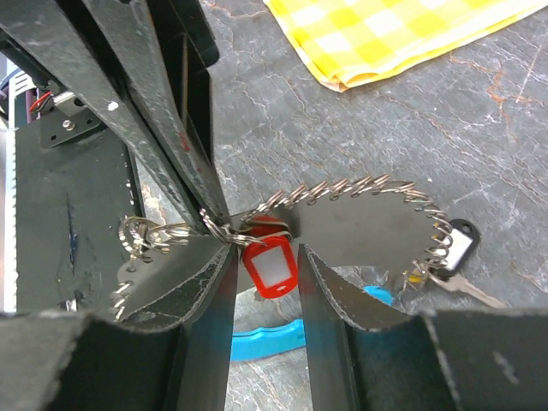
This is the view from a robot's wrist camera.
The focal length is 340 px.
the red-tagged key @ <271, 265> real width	20 mm
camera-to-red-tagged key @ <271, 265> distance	146 mm
